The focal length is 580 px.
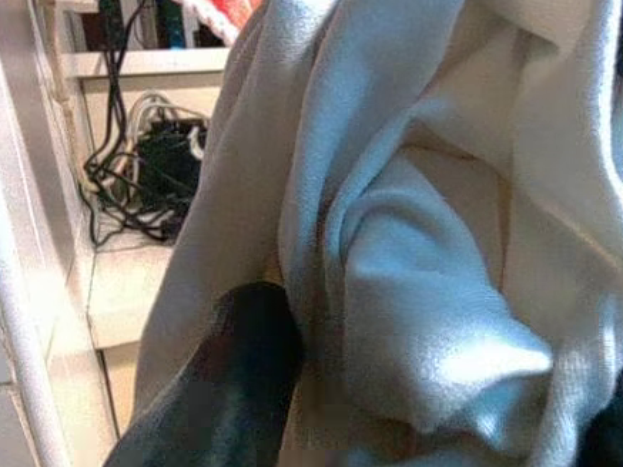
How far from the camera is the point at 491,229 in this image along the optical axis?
83 millimetres

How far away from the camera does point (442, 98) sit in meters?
0.083

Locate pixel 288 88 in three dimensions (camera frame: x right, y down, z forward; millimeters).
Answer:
(-3, -21, 85)

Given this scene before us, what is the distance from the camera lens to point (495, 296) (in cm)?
7.6

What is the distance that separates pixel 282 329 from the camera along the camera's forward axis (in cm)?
8.7

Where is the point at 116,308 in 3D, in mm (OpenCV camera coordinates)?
(-172, 67, 522)

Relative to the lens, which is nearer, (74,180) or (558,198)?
(558,198)

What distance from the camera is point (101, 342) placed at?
53.0 cm

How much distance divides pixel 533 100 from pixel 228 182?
1.88 inches

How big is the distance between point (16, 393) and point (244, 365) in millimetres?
245

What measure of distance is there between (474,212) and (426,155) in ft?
0.037

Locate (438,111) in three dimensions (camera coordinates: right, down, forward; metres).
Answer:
(0.018, -0.017, 0.083)

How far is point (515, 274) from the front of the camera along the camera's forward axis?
0.255 ft

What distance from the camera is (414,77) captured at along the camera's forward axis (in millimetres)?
82

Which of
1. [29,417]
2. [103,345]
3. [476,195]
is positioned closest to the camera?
[476,195]

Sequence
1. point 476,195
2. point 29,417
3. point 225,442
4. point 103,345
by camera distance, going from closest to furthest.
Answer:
point 225,442 < point 476,195 < point 29,417 < point 103,345

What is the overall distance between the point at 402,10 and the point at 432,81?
1.2cm

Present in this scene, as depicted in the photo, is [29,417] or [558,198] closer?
[558,198]

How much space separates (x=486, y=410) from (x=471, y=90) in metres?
0.044

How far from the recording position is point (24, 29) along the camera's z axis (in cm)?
42.5

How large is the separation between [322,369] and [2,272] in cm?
21.7

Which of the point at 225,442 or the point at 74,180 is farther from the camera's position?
the point at 74,180

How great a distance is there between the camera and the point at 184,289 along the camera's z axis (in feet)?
0.339
